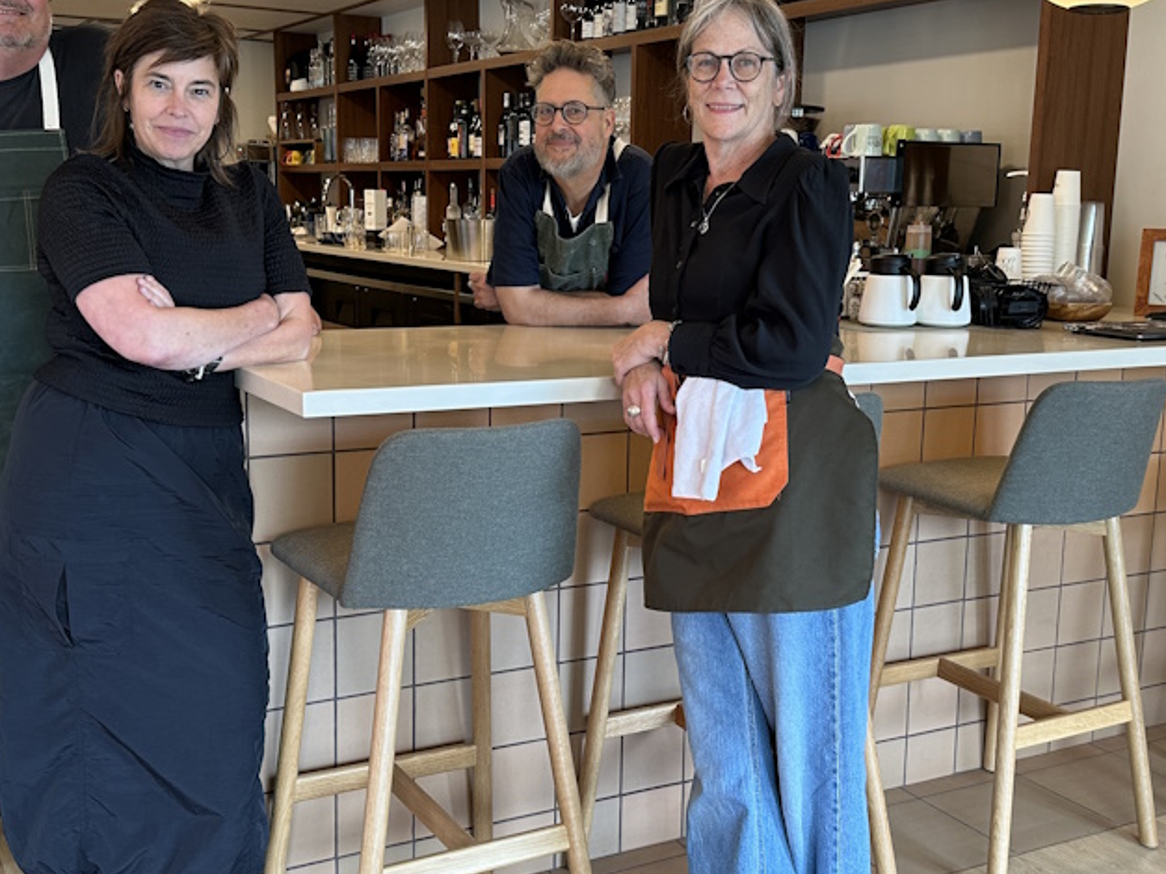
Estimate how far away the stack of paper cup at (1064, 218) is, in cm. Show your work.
Endpoints: (1066, 169), (1065, 264)
Physical size ≈ 23.6 cm
Size in pixels = √((1066 − 1065)² + (264 − 169)²) = 95 px
Focal length ≈ 1390 px
Distance from the camera = focal length × physical size ÷ size in pixels = 1390 × 23.6 ÷ 95 = 345.3 cm
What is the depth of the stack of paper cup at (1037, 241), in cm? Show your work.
Endpoints: (1038, 193), (1035, 278)
Physical size ≈ 21.2 cm
Size in pixels = √((1038 − 1035)² + (278 − 193)²) = 85 px
Distance from the camera = focal length × physical size ÷ size in pixels = 1390 × 21.2 ÷ 85 = 346.7 cm
